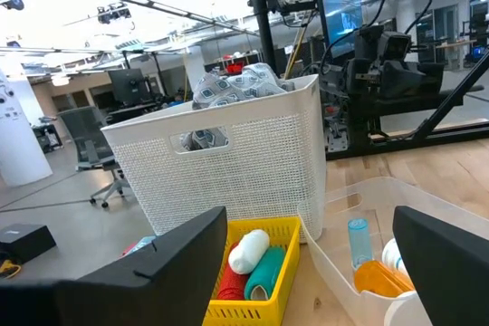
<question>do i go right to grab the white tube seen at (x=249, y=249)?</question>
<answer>no</answer>
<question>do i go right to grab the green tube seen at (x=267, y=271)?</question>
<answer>no</answer>
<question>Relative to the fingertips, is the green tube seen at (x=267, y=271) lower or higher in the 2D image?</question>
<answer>lower</answer>
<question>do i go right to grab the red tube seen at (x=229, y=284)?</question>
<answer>no</answer>
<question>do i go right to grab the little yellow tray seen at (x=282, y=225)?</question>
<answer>no</answer>
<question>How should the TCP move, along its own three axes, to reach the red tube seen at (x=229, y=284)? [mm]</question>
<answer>left 72, down 178, forward 162</answer>
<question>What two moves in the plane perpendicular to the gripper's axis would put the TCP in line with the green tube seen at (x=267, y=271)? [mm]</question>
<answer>left 30, down 161</answer>
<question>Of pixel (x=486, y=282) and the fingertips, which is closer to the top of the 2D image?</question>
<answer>the fingertips</answer>
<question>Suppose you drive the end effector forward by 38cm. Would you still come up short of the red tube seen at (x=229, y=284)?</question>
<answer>no</answer>
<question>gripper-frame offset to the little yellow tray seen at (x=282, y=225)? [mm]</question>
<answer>left 15, down 157, forward 249</answer>
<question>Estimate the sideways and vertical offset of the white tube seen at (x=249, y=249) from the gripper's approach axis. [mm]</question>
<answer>left 52, down 151</answer>
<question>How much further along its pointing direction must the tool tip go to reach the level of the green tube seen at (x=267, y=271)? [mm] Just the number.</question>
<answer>163</answer>
